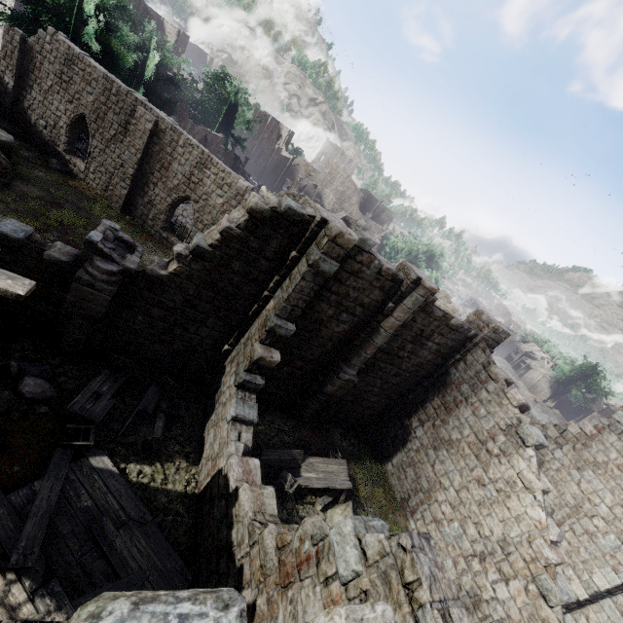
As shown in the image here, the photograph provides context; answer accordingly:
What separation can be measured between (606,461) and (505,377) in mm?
5570

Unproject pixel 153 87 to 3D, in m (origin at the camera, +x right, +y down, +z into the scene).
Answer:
(-16.82, -23.86, 33.12)

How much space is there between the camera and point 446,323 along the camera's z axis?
13.2 m

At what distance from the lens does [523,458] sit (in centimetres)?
1083

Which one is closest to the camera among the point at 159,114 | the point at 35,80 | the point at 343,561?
the point at 343,561

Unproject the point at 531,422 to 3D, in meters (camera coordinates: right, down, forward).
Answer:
(11.34, 5.73, 16.02)

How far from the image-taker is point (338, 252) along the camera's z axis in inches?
360

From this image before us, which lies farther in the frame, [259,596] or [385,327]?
[385,327]

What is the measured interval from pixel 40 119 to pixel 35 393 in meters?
21.3

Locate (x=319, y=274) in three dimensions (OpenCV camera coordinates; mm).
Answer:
(250, -1104, 9422)

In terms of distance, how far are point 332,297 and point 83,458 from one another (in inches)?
335

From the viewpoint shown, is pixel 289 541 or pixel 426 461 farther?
pixel 426 461

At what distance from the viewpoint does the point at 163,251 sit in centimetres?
1950

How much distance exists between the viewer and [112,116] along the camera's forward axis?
1869cm

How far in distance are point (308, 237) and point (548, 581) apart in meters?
12.4

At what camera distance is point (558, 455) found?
1416 cm

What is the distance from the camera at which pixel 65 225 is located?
51.5 ft

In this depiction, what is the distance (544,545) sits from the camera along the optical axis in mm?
9500

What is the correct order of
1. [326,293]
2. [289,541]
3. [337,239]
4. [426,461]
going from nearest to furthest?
[289,541], [337,239], [326,293], [426,461]

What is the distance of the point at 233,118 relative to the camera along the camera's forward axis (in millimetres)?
40625

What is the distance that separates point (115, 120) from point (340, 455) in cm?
2258

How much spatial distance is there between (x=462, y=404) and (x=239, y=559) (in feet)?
35.0

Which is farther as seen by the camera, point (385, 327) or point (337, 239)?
point (385, 327)
